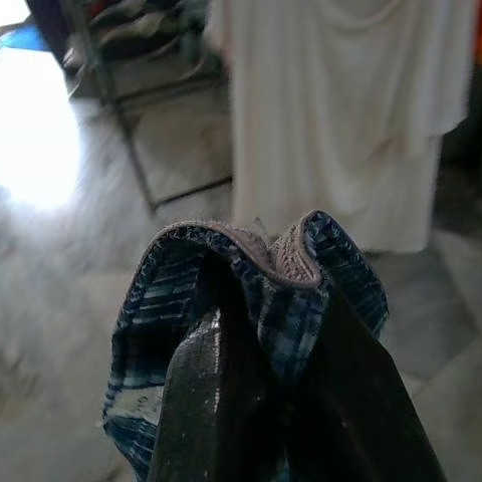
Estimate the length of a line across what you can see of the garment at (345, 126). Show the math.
Real span ≈ 40.1 cm
Opposite edges: (233, 126), (454, 126)
Apparent span = 454 - 233 = 221 px
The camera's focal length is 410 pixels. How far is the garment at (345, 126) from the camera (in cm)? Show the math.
Distance = focal length · real span / apparent span = 410 · 40.1 / 221 = 74.4 cm
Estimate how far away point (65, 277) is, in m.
1.032
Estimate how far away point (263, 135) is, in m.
0.823
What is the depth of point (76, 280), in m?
1.022
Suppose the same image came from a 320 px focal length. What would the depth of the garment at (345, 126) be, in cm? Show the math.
Distance = focal length · real span / apparent span = 320 · 40.1 / 221 = 58.1 cm
